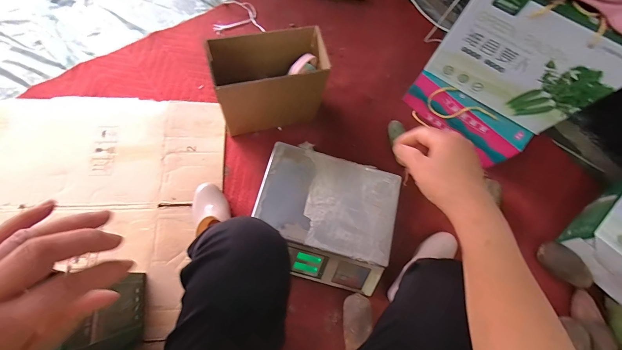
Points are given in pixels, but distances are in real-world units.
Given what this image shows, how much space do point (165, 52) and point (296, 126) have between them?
19.61 inches

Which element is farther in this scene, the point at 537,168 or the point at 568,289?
the point at 537,168

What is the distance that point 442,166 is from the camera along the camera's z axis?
28.3cm

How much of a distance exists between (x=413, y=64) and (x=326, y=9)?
0.39m

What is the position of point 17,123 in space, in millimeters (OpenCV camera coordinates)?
(-813, -144, 783)

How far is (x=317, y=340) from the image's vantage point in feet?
2.31

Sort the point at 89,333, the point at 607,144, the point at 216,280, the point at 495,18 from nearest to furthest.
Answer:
1. the point at 216,280
2. the point at 89,333
3. the point at 495,18
4. the point at 607,144

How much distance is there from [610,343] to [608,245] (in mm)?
231

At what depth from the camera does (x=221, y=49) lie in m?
0.67

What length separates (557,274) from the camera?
31.00 inches

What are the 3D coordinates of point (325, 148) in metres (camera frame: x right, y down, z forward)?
(0.044, -0.080, 0.872)

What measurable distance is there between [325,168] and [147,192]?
47.3 centimetres

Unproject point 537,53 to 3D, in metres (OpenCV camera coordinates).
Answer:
(0.494, -0.266, 0.618)

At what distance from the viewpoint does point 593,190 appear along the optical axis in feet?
2.85

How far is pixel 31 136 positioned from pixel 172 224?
0.48m

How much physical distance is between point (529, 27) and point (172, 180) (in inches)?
35.48

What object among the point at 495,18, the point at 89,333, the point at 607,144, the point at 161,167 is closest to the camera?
the point at 89,333

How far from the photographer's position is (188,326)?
301 mm

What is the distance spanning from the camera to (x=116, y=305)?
543 mm

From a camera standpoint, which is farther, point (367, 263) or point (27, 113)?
point (27, 113)

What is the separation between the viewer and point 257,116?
742mm

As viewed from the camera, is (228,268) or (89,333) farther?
(89,333)

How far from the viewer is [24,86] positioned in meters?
0.83
